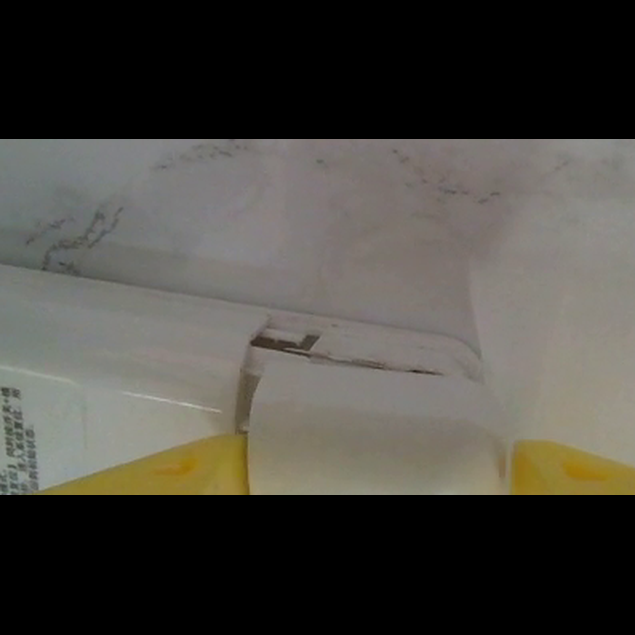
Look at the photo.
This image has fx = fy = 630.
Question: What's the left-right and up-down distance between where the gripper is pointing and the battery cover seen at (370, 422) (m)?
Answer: Left: 0.002m; up: 0.011m.

